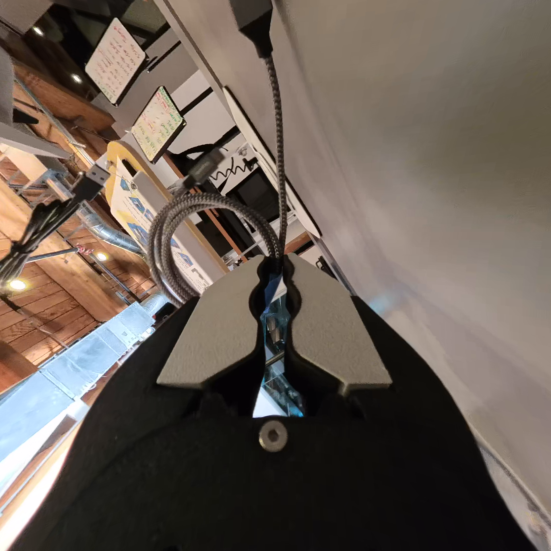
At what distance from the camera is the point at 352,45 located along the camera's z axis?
0.061 m

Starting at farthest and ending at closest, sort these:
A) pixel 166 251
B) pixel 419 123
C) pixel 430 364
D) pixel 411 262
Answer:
pixel 430 364
pixel 166 251
pixel 411 262
pixel 419 123

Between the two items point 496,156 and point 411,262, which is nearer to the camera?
point 496,156

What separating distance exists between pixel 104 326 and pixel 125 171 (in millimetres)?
2228

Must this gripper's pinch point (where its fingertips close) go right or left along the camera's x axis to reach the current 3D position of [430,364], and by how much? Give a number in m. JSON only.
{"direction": "right", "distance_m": 0.144}

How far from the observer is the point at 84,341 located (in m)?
1.815

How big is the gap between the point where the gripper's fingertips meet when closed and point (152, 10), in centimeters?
703.6

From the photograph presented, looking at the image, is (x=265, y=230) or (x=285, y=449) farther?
(x=265, y=230)

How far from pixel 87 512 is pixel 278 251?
10.7 cm

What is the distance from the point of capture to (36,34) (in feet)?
16.259

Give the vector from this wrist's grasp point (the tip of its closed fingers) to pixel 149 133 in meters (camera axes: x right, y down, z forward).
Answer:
(-0.704, -0.782, 1.151)

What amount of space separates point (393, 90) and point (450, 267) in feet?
0.199

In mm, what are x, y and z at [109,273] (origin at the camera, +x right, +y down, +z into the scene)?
(-2046, -27, 2849)

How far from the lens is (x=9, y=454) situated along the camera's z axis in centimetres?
117.6

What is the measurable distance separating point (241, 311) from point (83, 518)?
0.058 m

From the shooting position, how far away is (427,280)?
0.109m

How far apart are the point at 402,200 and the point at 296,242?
265.9 centimetres

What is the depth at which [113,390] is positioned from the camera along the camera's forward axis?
0.061 m

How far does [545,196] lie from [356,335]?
53mm

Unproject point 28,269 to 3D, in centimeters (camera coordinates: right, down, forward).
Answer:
(-281.8, -6.4, 264.1)

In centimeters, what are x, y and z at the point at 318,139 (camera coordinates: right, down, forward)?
(2.3, -7.2, 12.2)

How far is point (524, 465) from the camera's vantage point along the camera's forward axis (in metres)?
0.149

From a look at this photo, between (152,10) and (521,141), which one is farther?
(152,10)

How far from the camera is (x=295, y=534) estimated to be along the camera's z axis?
37 millimetres

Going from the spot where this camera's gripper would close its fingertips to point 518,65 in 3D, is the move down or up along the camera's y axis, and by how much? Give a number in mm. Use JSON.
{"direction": "up", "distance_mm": 21}

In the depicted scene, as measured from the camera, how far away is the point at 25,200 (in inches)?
122.25

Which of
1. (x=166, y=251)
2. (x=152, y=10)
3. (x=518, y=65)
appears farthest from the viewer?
(x=152, y=10)
